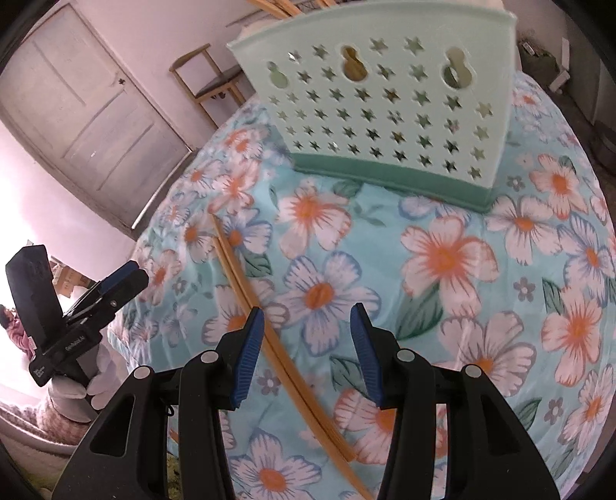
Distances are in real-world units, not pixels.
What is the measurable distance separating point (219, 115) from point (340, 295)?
180.0 centimetres

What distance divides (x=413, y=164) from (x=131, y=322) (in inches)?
13.00

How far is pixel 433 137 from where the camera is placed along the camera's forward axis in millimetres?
122

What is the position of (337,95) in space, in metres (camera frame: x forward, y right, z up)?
(0.131, 0.020, 0.101)

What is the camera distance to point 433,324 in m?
0.12

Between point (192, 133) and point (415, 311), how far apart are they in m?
1.85

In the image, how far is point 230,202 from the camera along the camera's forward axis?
234 mm

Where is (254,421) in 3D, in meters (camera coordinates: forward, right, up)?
(0.123, -0.035, -0.112)

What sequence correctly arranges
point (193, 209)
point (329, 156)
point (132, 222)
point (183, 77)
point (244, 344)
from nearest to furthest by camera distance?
point (244, 344) < point (329, 156) < point (193, 209) < point (183, 77) < point (132, 222)

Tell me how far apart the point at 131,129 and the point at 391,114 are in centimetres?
184.1

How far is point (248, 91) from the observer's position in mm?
1566

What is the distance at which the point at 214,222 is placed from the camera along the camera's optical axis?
0.730 ft

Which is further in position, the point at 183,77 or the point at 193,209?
the point at 183,77

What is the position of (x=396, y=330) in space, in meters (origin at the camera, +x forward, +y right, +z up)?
(0.125, 0.052, -0.047)

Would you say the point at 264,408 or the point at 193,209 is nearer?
the point at 264,408

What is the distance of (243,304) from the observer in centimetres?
16.6

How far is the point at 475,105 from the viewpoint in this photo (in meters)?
0.09

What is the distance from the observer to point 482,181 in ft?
0.41

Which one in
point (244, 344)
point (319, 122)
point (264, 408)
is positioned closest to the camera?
point (244, 344)

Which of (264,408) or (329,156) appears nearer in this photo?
(264,408)

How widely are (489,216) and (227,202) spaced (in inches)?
9.34

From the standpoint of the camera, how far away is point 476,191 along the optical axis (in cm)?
13.3

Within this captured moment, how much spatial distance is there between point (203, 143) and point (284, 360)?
1.82m
